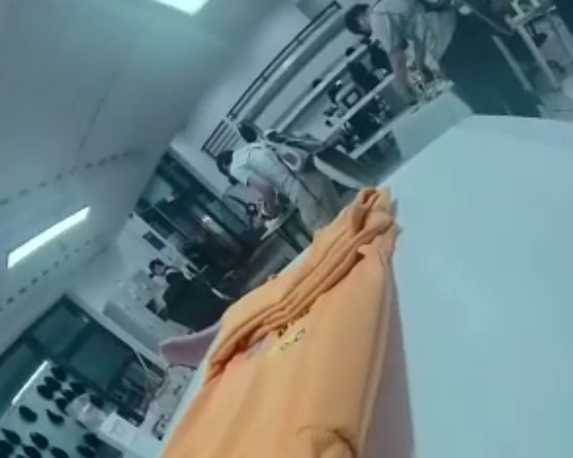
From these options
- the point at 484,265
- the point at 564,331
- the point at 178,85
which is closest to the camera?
the point at 564,331

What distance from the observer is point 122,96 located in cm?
305.4

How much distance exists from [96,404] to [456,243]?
191.97 inches

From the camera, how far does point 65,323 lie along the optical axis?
3973 mm

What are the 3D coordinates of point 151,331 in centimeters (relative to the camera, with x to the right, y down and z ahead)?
(-205.9, 141.9, 409.3)

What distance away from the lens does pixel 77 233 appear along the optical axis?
161.21 inches

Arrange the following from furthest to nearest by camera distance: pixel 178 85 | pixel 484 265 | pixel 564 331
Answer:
pixel 178 85 → pixel 484 265 → pixel 564 331

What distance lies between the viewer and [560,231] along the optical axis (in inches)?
5.56

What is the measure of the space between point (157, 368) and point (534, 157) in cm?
525.4

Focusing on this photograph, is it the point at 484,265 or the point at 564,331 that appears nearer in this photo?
the point at 564,331

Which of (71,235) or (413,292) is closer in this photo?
(413,292)

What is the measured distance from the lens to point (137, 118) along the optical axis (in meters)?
3.61

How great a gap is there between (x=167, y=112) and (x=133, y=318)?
9.537 feet

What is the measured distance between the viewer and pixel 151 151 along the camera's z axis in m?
4.47

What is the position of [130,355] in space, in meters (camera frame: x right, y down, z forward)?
(-2.605, 1.872, 4.260)

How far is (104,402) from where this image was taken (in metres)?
3.46

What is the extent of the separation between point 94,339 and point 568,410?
17.542 feet

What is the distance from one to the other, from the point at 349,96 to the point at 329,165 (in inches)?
67.20

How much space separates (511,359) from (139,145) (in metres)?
4.72

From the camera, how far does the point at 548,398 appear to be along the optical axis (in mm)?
77

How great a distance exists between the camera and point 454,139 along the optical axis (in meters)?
0.46

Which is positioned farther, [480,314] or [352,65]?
[352,65]

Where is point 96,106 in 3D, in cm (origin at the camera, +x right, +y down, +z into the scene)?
(-184.9, -129.8, 280.4)
